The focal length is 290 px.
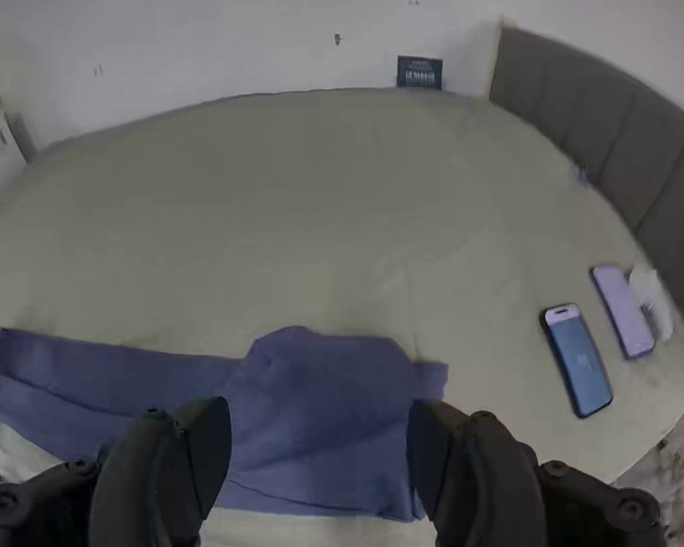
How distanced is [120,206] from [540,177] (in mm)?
891

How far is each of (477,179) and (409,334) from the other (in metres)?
0.367

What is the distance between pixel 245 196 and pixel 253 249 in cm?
13.6

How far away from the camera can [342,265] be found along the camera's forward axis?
38.4cm

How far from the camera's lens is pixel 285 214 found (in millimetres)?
448

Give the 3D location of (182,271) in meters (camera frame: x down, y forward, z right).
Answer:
(-0.003, 0.372, -0.224)

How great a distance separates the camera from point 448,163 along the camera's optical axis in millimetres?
552

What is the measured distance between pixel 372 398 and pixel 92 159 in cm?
103.8

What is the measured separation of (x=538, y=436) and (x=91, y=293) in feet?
2.073

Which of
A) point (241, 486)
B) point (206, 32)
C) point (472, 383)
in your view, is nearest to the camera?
point (241, 486)

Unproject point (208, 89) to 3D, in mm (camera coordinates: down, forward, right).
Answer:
(-703, 891, -497)

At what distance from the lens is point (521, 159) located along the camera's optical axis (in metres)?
0.566

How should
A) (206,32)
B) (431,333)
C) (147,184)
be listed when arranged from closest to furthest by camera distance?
(431,333) → (147,184) → (206,32)

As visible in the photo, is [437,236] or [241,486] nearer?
[241,486]

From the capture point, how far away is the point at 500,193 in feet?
1.610

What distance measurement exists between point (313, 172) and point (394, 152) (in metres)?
0.185

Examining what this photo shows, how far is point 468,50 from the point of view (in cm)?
84.6

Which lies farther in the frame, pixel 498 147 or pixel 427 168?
pixel 498 147

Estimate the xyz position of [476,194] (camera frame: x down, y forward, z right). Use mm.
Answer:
(-144, 487, 246)

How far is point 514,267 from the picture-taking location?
386 millimetres

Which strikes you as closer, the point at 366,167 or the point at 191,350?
the point at 191,350

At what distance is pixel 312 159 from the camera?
0.561 metres

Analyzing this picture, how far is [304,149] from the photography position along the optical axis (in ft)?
1.933
